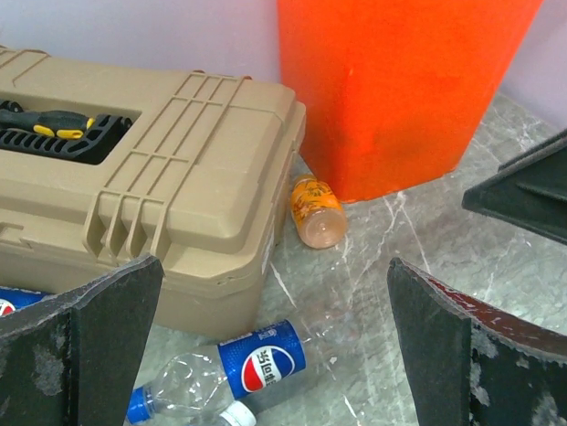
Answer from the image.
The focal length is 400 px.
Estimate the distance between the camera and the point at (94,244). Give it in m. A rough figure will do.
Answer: about 0.30 m
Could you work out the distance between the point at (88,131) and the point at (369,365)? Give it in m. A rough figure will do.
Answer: about 0.37 m
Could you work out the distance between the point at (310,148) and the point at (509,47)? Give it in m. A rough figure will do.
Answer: about 0.29 m
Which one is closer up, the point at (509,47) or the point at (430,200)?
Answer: the point at (509,47)
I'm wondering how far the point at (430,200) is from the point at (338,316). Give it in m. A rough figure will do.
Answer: about 0.25 m
